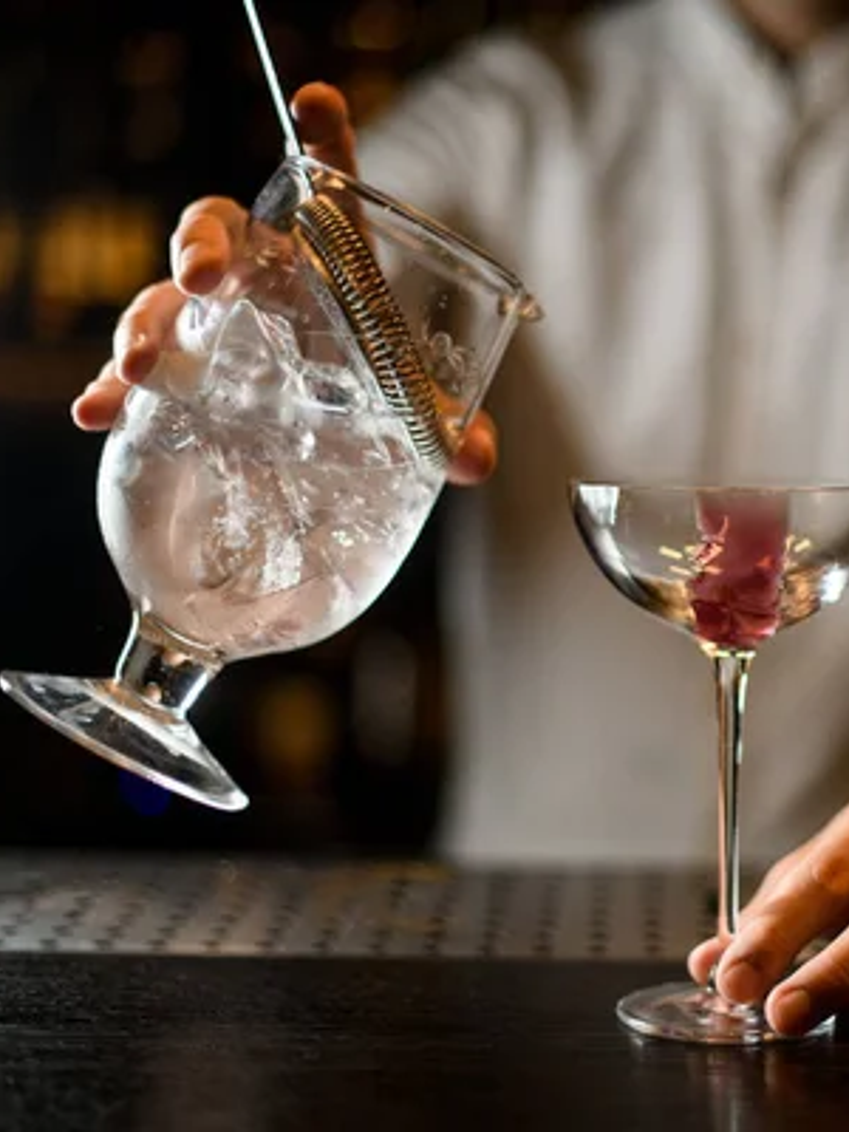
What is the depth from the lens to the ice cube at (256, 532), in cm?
98.6
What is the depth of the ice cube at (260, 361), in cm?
97.9
